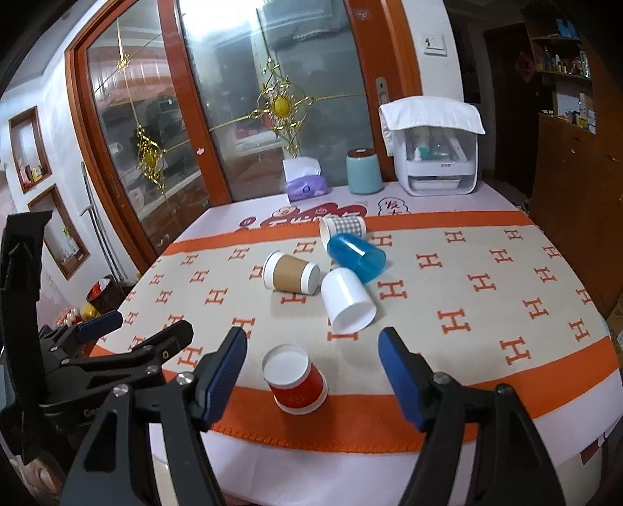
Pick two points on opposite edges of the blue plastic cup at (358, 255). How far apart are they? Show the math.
Real span ≈ 11.5 cm
Edge pixels: (332, 235), (381, 273)
Span in the image = √((381 - 332)² + (273 - 235)²) = 62 px
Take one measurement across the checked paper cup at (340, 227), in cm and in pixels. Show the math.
Real span ≈ 10.1 cm
Edge pixels: (320, 233), (365, 221)
Span in the image = √((365 - 320)² + (233 - 221)²) = 47 px
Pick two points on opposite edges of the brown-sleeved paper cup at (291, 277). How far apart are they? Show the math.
Real span ≈ 6.4 cm
Edge pixels: (290, 293), (294, 256)
Span in the image = √((294 - 290)² + (293 - 256)²) = 37 px
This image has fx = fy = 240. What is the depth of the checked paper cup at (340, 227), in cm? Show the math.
Depth = focal length × real span / span in the image = 240 × 10.1 / 47 = 51.6 cm
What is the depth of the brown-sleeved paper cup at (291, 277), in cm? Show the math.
Depth = focal length × real span / span in the image = 240 × 6.4 / 37 = 41.5 cm
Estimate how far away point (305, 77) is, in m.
0.61
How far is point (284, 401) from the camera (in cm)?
24.4
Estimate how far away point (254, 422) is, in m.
0.25
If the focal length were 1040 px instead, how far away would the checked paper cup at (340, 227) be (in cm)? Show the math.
Depth = focal length × real span / span in the image = 1040 × 10.1 / 47 = 223.5 cm
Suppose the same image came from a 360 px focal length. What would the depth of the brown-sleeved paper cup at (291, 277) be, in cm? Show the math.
Depth = focal length × real span / span in the image = 360 × 6.4 / 37 = 62.3 cm
